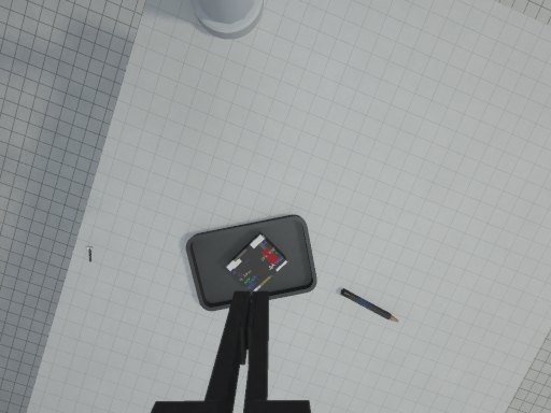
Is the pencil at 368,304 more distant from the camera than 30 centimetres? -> yes
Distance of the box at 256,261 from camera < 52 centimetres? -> yes
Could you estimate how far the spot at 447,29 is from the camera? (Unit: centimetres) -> approximately 35.0 centimetres
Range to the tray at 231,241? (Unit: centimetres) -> approximately 37.9 centimetres
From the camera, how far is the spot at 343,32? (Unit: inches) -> approximately 13.7 inches
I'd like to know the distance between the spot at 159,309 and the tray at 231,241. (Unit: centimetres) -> approximately 15.0 centimetres
